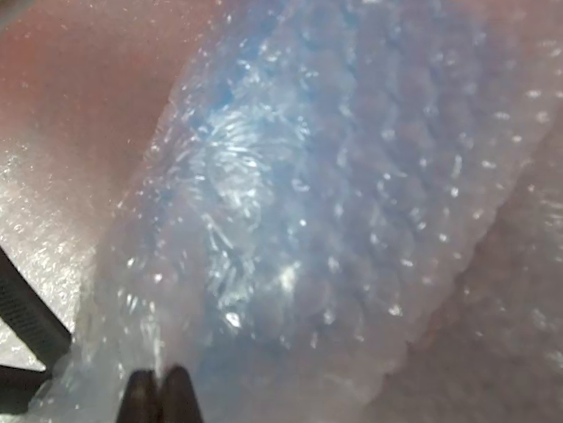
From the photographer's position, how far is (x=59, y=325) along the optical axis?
0.13 meters

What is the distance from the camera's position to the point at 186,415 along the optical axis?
8.5 centimetres

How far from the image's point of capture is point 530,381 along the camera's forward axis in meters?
0.17

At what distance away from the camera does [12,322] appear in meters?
0.12

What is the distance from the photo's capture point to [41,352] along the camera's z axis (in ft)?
0.42
